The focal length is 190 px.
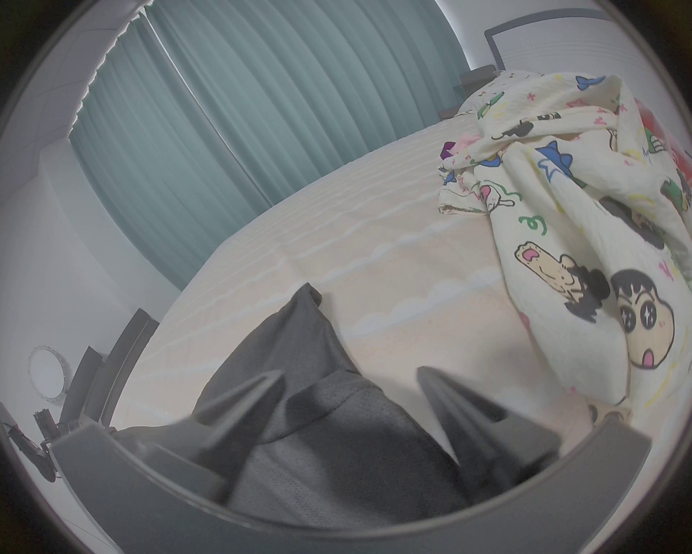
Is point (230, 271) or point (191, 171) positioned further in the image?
point (191, 171)

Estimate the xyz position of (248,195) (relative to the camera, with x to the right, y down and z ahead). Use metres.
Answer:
(-0.737, -0.619, 1.258)

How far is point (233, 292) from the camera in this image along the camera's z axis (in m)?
0.305

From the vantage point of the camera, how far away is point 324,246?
0.251 metres

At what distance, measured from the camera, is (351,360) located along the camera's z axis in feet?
0.344

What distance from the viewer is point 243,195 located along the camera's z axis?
1.252m

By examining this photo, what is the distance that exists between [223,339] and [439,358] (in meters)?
0.244

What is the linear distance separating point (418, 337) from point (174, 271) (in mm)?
2609

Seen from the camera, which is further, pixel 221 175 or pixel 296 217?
pixel 221 175

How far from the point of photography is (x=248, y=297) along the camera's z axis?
10.03 inches

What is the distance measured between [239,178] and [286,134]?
1.546 feet

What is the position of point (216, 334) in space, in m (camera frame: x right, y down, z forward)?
(-0.183, 0.081, 0.227)

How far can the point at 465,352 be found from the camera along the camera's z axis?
8.5cm

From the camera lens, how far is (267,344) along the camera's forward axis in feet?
0.345

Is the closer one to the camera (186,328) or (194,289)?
(186,328)

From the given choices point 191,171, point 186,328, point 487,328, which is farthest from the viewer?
point 191,171

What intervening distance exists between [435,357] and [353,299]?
0.263 ft

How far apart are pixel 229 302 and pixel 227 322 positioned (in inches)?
2.43

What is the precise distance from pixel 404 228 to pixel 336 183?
0.446m

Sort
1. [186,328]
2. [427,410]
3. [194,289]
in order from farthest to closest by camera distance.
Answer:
[194,289] → [186,328] → [427,410]

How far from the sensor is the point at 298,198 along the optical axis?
2.305ft

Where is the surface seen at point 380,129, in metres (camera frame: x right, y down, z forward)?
(0.226, -0.964, 1.018)

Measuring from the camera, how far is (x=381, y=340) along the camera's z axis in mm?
116
